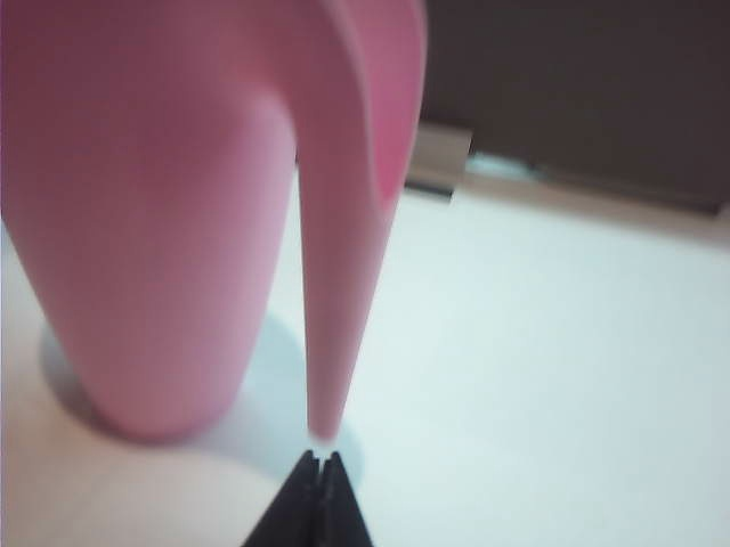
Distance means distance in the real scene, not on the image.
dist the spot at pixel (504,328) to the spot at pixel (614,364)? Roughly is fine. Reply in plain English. About 75 mm apart.
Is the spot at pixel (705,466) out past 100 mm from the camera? yes
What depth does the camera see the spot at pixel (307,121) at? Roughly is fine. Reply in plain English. 143 mm.
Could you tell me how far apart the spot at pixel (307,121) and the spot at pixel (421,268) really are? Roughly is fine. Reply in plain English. Looks like 311 mm.
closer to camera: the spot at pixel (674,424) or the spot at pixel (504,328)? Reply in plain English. Going with the spot at pixel (674,424).
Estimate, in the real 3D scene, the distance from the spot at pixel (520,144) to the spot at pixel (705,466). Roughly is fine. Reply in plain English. Roughly 469 mm in a straight line.
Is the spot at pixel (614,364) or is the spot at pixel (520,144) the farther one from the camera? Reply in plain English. the spot at pixel (520,144)
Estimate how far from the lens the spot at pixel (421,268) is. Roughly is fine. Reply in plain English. It's 446 mm away.
